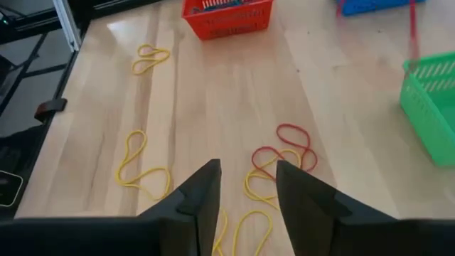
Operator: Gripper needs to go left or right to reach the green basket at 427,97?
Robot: Right
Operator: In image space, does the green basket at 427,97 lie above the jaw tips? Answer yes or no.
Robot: Yes
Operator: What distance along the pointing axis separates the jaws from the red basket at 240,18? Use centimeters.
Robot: 32.0 centimeters
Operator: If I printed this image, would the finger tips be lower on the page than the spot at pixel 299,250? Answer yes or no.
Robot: No
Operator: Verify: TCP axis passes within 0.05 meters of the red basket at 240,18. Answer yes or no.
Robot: No
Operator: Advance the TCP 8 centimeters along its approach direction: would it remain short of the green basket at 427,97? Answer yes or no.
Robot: Yes
